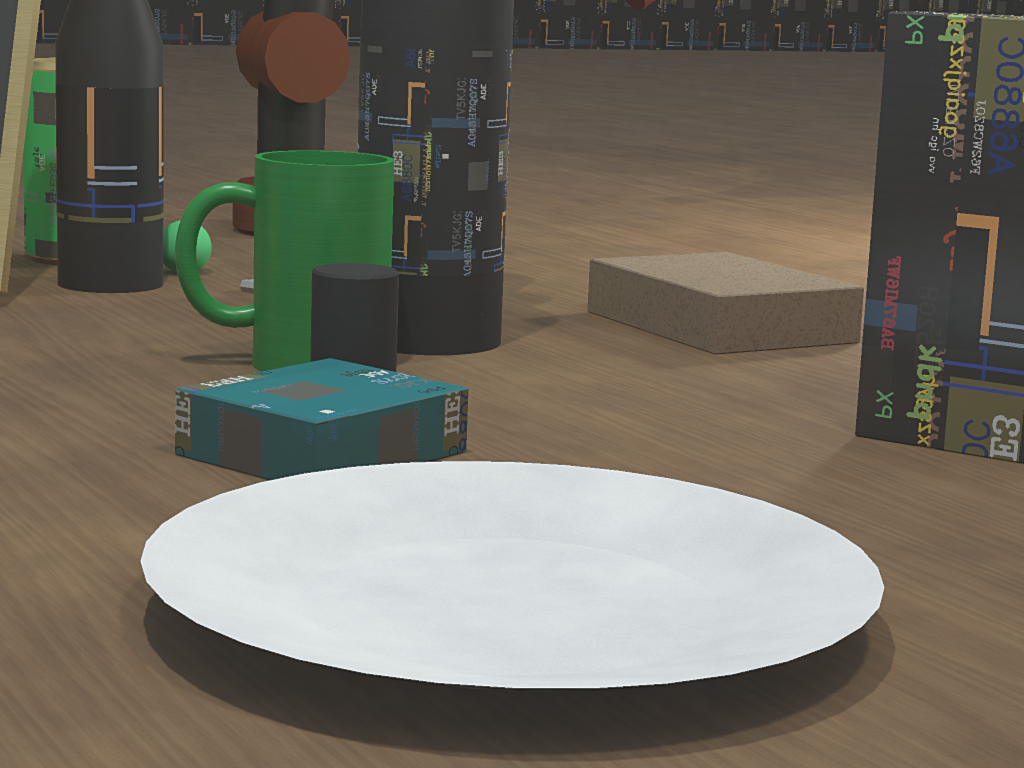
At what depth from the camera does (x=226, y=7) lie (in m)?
3.728

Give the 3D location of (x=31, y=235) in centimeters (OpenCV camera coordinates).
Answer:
(-29.3, -9.0, 120.9)

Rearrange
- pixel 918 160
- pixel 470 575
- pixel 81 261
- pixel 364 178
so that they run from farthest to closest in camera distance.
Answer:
1. pixel 81 261
2. pixel 364 178
3. pixel 918 160
4. pixel 470 575

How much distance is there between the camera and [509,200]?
1.606 m

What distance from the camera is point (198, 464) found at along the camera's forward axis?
76.6cm

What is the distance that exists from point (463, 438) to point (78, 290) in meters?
0.405

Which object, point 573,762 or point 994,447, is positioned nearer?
point 573,762

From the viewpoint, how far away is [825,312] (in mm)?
1046

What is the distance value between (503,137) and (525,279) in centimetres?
24.5

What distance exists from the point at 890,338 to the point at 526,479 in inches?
8.31

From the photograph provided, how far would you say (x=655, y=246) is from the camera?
1385mm

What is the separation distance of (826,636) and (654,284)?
52.9cm

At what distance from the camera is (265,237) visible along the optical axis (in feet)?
3.014

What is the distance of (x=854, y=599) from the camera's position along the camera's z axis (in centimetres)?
58.1

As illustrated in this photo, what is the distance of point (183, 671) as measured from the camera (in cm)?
55.0

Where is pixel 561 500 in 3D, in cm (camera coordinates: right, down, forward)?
(1.7, 4.1, 69.1)

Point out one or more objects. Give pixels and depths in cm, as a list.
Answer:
- box (725, 302): 101.2 cm

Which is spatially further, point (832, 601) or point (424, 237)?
point (424, 237)
